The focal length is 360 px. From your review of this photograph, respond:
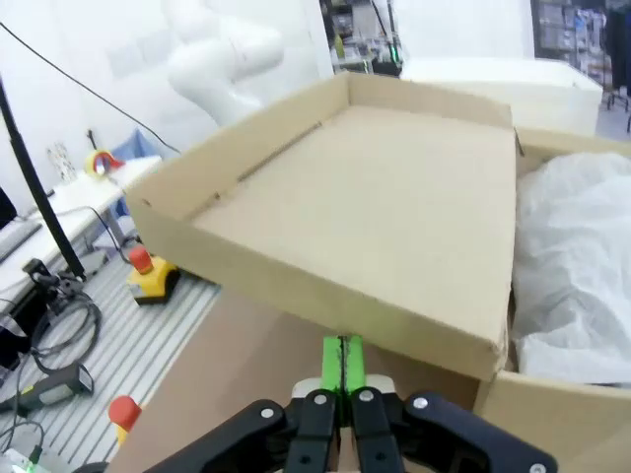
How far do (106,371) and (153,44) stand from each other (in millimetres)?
1982

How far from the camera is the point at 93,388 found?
473 mm

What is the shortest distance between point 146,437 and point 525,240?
1.297ft

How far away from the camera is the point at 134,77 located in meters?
1.88

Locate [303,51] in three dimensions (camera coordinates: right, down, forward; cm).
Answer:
(-5.8, -96.5, 161.4)

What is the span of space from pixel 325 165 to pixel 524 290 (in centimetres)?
19.5

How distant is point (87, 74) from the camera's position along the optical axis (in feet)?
6.08

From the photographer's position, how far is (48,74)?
170.1 centimetres

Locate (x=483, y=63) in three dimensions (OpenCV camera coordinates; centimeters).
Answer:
(35.8, -38.4, 63.3)

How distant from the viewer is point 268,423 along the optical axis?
0.09 meters

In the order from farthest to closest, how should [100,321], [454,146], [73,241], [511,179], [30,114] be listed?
[30,114] → [73,241] → [100,321] → [454,146] → [511,179]

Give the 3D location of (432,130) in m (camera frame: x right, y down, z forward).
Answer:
(0.124, -0.120, 0.350)

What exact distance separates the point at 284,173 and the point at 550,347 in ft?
0.72

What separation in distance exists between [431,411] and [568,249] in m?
0.22

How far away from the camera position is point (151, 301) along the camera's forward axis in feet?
2.06

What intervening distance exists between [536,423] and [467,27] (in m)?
2.26

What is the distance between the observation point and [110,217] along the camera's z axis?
1058mm

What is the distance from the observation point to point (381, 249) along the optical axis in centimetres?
19.7

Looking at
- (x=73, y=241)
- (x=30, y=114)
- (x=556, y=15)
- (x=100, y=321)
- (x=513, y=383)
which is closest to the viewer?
(x=513, y=383)

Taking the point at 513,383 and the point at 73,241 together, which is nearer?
the point at 513,383

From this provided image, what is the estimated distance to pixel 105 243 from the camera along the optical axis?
1.34m

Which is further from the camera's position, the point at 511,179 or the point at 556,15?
the point at 556,15

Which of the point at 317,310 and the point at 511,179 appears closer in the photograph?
the point at 317,310
